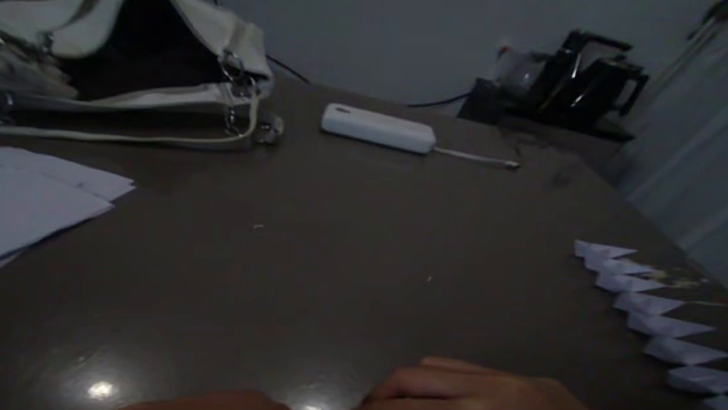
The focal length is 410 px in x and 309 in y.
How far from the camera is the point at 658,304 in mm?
356

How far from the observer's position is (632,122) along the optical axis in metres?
1.446

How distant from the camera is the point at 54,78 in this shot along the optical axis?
38.7 cm

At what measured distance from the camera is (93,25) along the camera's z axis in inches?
17.85

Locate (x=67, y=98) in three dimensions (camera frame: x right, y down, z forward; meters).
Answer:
(-0.266, -0.121, 0.400)

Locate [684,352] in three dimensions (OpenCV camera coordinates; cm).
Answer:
(23.5, 14.3, 29.7)

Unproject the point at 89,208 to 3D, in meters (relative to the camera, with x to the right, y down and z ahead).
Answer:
(-0.191, 0.003, 0.282)

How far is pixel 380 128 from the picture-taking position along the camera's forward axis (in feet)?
1.934

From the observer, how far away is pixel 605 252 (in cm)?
43.4

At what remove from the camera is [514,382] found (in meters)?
0.140

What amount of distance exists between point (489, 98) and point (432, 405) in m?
1.386

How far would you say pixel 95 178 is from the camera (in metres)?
0.324

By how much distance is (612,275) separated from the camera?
0.385 metres
